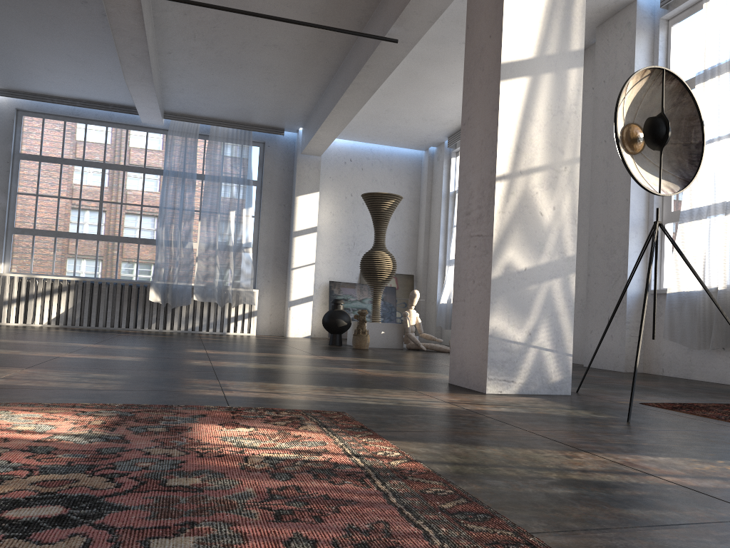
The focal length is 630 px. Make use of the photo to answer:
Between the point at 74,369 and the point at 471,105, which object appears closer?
the point at 74,369

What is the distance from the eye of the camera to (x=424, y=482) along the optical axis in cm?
158

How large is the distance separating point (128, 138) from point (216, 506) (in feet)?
38.1

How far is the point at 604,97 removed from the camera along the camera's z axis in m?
7.18

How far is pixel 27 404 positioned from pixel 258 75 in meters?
8.04

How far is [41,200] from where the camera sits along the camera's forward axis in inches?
434

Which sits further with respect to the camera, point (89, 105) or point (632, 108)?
point (89, 105)

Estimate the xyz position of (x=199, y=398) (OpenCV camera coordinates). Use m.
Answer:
(-0.89, 0.51, 2.91)

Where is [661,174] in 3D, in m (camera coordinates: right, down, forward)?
(1.51, -0.63, 3.53)

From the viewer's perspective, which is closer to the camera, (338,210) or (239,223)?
(239,223)

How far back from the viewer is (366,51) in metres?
7.56

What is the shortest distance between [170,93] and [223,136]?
154cm

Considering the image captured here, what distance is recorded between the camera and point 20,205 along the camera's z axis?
10933 millimetres

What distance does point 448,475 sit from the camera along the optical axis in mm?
1679

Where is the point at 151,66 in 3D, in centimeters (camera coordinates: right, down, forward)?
(-308, -283, 809)

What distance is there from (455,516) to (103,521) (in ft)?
2.22

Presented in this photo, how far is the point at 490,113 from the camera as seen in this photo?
396 cm

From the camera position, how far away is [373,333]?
9.24 meters

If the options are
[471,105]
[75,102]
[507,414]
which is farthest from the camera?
[75,102]

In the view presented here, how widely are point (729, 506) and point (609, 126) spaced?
6.23 m

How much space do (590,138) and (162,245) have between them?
7.57 metres

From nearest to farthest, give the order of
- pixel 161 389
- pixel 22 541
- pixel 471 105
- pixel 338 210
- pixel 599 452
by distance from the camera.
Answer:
pixel 22 541 < pixel 599 452 < pixel 161 389 < pixel 471 105 < pixel 338 210

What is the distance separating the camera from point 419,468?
1.74 meters
